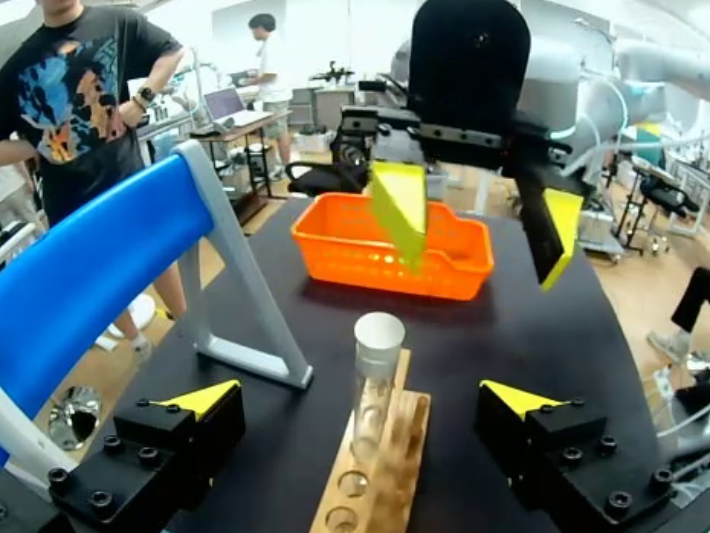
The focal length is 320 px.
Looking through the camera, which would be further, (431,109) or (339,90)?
(339,90)

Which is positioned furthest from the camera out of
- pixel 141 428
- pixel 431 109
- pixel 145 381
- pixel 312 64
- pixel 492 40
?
pixel 312 64

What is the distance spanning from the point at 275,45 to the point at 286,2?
2949 mm

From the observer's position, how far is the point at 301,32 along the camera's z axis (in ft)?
13.82

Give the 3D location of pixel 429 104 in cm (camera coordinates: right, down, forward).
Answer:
(4.2, -9.2, 16.4)

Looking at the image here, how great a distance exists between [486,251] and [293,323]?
0.30m

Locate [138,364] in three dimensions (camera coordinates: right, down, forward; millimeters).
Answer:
(-1085, 488, 1307)

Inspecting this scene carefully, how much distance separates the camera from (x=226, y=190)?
241.7 cm

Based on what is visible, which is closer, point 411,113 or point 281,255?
point 411,113

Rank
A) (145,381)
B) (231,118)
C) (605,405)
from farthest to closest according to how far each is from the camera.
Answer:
(231,118) → (145,381) → (605,405)

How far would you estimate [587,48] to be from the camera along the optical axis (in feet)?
10.11

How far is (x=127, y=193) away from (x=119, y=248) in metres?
0.04

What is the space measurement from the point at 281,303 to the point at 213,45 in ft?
20.58

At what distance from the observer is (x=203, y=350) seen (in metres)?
0.39

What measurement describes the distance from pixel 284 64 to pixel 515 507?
307.0 centimetres

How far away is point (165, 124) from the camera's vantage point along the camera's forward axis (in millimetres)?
2570

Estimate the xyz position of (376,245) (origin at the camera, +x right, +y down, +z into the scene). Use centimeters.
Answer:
(2.9, -2.9, 43.6)

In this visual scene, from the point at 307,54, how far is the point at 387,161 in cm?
549.0

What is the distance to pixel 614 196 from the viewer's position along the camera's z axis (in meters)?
2.67

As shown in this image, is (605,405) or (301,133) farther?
(301,133)

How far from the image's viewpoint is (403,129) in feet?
0.56

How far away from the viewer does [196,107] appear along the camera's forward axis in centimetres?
228.6

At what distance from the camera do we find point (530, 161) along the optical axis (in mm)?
157
